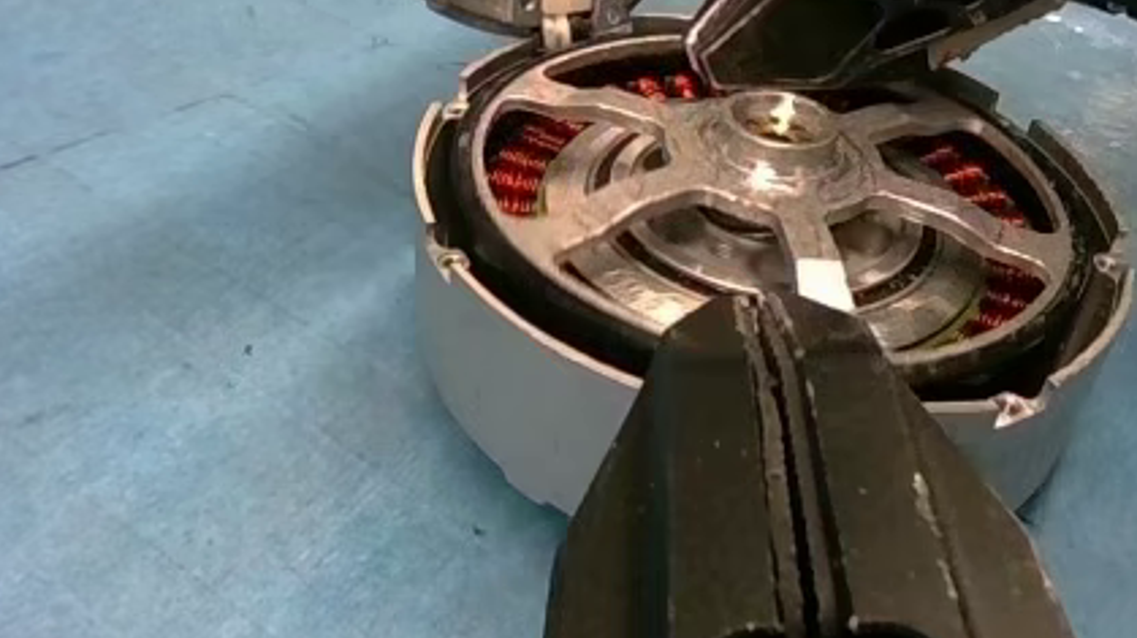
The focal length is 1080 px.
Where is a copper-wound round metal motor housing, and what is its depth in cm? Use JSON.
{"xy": [603, 194], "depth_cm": 12.8}
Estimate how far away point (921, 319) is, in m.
0.12
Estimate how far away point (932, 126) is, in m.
0.15
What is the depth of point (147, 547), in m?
0.12
